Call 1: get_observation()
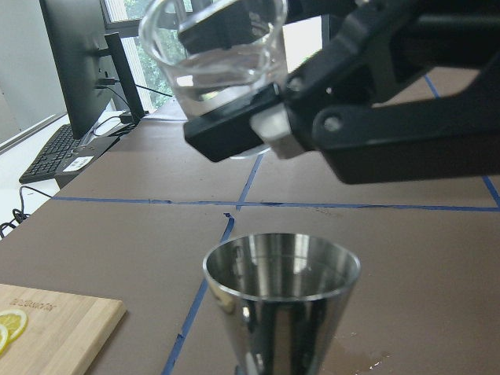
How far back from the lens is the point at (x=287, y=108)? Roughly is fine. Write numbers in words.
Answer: twelve centimetres
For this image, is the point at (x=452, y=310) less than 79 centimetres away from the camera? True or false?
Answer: true
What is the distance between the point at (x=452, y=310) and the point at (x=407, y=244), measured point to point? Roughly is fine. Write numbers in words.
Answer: eleven centimetres
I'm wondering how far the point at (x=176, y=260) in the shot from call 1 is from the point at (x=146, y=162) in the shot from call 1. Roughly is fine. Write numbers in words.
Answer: thirty-six centimetres
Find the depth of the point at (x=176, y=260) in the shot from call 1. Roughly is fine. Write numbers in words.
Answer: fifty-three centimetres
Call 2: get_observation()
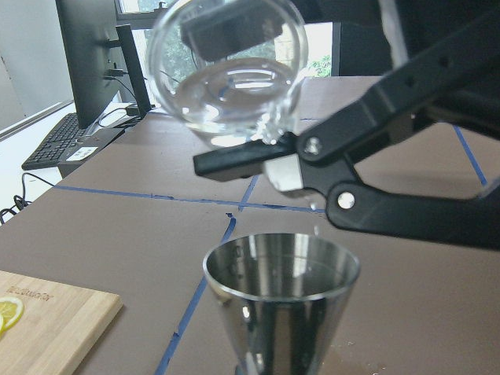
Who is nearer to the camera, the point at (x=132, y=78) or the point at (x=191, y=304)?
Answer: the point at (x=191, y=304)
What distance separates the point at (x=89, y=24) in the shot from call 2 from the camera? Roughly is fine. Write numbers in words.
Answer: ninety-two centimetres
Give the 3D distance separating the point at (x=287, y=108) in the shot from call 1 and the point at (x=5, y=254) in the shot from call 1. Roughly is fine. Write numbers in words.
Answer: sixty-four centimetres
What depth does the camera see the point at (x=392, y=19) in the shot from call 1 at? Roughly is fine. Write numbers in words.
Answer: eleven centimetres
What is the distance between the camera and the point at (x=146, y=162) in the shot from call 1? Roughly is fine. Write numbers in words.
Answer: eighty-three centimetres
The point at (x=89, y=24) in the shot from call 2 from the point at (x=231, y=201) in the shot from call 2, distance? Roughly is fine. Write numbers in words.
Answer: sixty-four centimetres
